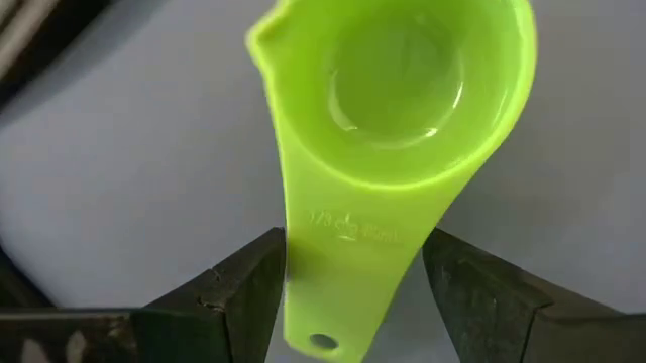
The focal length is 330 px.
### In which direction and by how much should the end effector translate sideways to align with the green cup at 398,75 (centimeters)? Answer in JSON. Positive means right.
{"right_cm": 1.4}

### Going 4 centimetres along the direction the fingers point: short of the green cup at 398,75 still? Answer in JSON.
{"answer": false}

### As viewed from the wrist camera, by how much is the green cup at 398,75 above or below the gripper's line (centimeters)? Answer in JSON. Use signs: + is up.
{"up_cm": 5.3}

